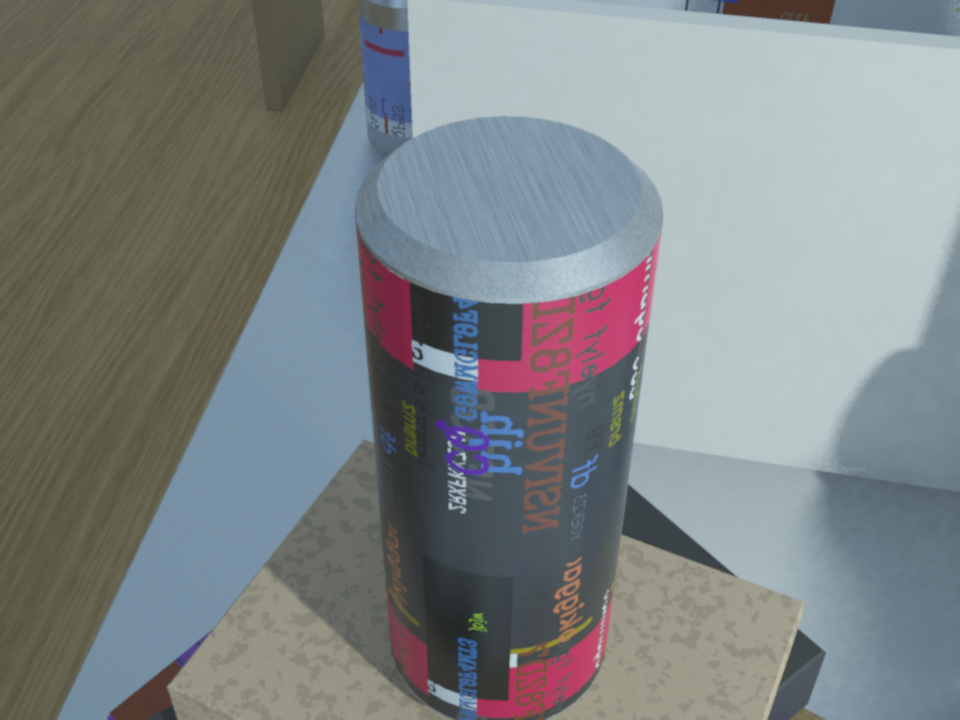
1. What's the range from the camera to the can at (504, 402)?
Its depth is about 192 mm.
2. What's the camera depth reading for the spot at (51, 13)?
Close to 2821 mm.
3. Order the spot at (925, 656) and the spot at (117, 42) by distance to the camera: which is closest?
The spot at (925, 656) is closer.
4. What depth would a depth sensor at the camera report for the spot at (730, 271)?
Depth: 488 mm.
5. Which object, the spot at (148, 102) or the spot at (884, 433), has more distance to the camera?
The spot at (148, 102), by depth.
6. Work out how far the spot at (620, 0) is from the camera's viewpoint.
Close to 574 mm.
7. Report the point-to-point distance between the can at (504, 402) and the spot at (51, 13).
It comes to 2962 mm.
